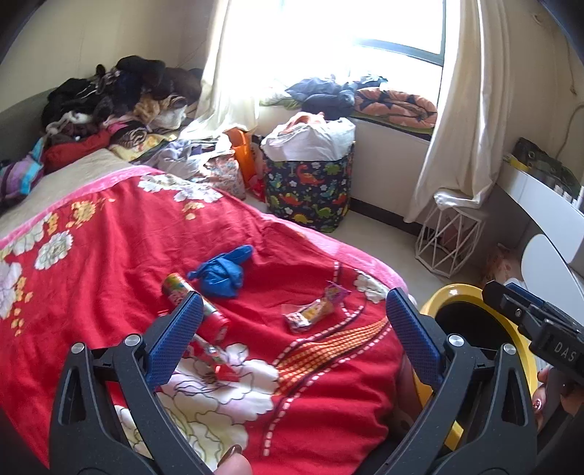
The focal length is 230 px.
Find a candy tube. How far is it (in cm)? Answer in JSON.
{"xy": [213, 321], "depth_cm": 19.9}
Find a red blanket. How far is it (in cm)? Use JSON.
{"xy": [109, 278], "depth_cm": 21.0}
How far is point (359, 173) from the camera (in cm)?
140.7
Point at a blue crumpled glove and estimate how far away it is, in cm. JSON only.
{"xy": [223, 272], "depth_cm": 25.7}
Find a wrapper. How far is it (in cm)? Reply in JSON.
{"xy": [315, 310], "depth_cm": 25.0}
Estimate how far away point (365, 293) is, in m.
0.29
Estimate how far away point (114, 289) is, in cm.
20.6
